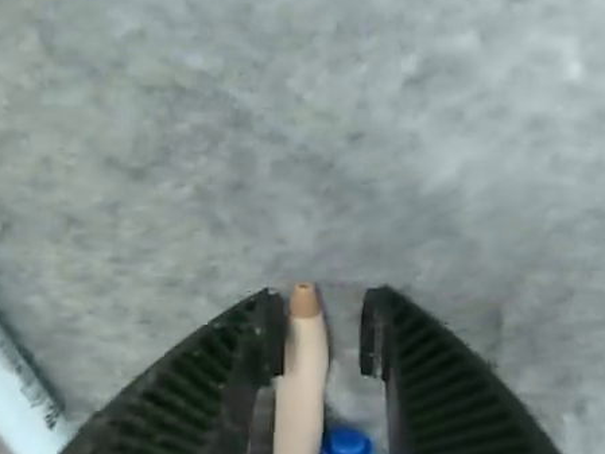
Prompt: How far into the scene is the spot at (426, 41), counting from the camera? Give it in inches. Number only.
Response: 4.2

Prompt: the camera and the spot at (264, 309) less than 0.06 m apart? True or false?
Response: false

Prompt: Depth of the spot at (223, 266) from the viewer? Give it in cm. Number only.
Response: 12.5

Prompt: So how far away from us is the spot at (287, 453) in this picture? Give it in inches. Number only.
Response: 5.3

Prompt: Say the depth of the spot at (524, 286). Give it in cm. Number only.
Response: 12.2

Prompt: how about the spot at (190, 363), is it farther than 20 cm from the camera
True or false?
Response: false

